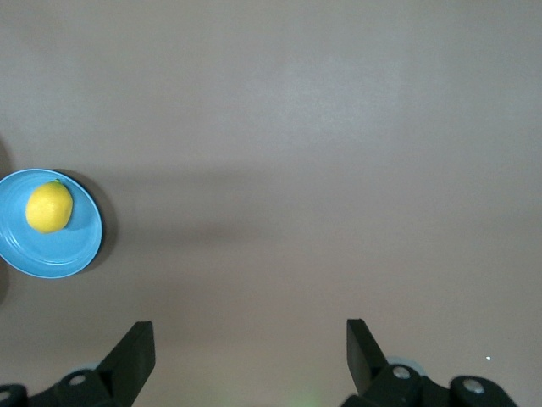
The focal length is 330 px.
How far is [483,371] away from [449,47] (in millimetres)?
642

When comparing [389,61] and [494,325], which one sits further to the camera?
[494,325]

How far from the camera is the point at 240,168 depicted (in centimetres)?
57.9

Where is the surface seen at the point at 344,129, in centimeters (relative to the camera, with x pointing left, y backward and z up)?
(-12.4, -56.8, 13.1)

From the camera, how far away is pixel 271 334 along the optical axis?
0.649 meters

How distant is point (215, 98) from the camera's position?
0.553 metres

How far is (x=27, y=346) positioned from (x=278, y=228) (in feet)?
1.812

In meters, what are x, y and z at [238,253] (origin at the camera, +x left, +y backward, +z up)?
(0.065, -0.612, -0.090)

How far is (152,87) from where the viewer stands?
1.798ft

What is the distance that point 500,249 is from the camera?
2.037 feet

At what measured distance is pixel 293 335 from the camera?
2.134 ft

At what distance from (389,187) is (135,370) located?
54.3 centimetres

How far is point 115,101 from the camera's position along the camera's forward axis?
0.551 m

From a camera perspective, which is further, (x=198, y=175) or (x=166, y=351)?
(x=166, y=351)

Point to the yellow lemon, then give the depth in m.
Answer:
(48, 207), 0.527 m

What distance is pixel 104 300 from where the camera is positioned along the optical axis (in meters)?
0.627

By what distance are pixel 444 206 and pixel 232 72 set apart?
447 millimetres

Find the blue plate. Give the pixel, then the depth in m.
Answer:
(77, 249), 0.593 m

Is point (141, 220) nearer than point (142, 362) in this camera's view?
No
